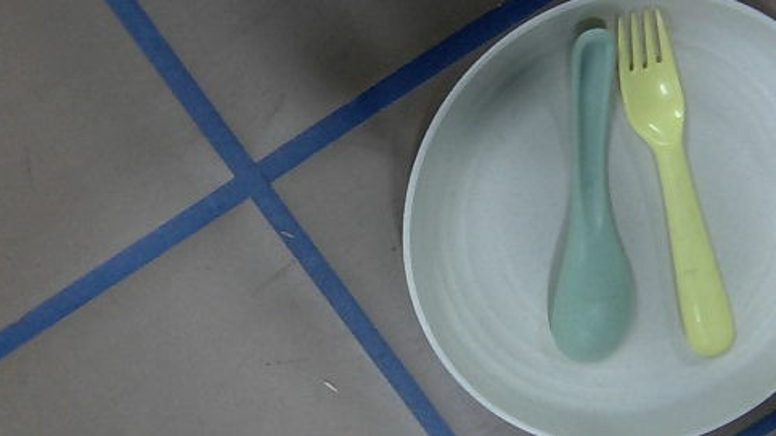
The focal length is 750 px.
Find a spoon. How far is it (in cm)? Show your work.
Pixel: (593, 290)
Endpoints: (587, 361), (615, 41)
Size in pixels = sqrt((615 - 587)**2 + (361 - 41)**2) = 321 px
Real size ~ 15.2 cm
Depth = focal length * real size / size in pixels = 750 * 15.2 / 321 = 35.5 cm
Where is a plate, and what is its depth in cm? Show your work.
Pixel: (775, 142)
Endpoints: (529, 430), (741, 5)
Size in pixels = sqrt((741 - 529)**2 + (430 - 5)**2) = 475 px
Real size ~ 21.3 cm
Depth = focal length * real size / size in pixels = 750 * 21.3 / 475 = 33.6 cm
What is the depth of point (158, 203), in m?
0.329
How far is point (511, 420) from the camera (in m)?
0.356
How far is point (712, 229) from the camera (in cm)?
35.7
